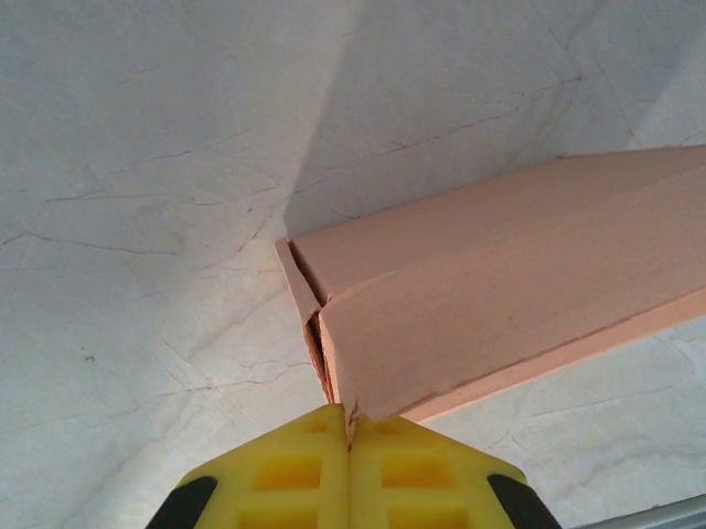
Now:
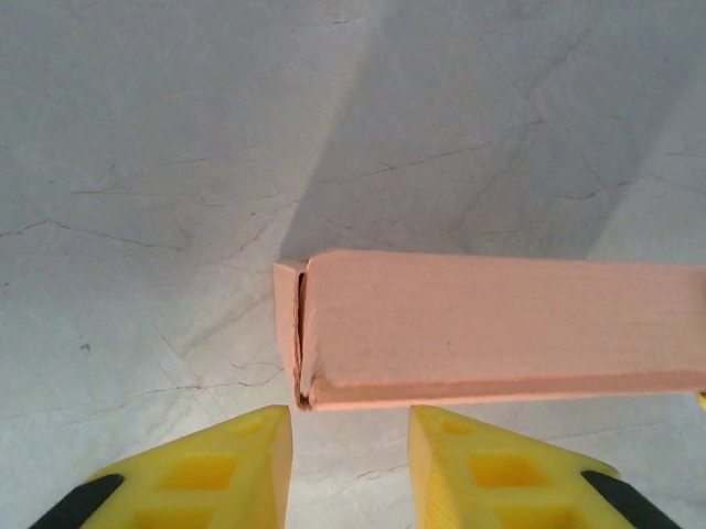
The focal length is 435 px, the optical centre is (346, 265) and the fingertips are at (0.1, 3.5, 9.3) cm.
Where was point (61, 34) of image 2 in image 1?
out of view
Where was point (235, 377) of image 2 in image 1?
[244, 376]
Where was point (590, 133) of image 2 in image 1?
[637, 89]
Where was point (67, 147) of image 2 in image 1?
[31, 148]
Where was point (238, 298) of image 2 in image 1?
[241, 300]
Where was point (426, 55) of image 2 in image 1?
[447, 0]
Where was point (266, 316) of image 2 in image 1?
[271, 316]
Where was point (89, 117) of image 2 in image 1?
[50, 110]
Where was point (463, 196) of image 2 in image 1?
[484, 174]
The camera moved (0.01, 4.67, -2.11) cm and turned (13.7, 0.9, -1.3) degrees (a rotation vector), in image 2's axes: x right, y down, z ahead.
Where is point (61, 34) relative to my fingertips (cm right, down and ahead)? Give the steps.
In image 1: out of view, so can't triangulate
Depth: about 19.7 cm
Right of the camera: about -13.1 cm
Down from the camera: about -10.6 cm
Offset = (right, down, depth) - fingertips = (-13.1, -10.6, 19.7) - (0.1, 3.5, 9.3) = (-13.2, -14.1, 10.4) cm
Between the fingers? no
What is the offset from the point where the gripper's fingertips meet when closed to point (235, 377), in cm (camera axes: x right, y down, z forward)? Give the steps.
In image 1: (244, 376)
Lens distortion: small
Without the rotation = (244, 376) rotated by (-13.7, -0.9, 1.3) degrees = (222, 494)
Shift in y = 494 - 377 = 117 px
Pixels from centre = 494 - 265 = 229 px
Depth = (focal length * move down - pixels from centre * move ahead) / shift = (435 * 4.67 - 229 * (-2.11)) / 117 = (2031.45 - (-483.19)) / 117 = 2514.64 / 117 = 21.5 cm
Right of the camera = (x - centre x) * depth / focal length = (235 - 346) * 21.5 / 435 = -5.5 cm
Down from the camera = (y - centre y) * depth / focal length = (377 - 265) * 21.5 / 435 = 5.5 cm
Offset = (right, down, depth) - fingertips = (-5.5, 5.5, 21.5) - (0.1, 3.5, 9.3) = (-5.6, 2.0, 12.2) cm
Between the fingers? no
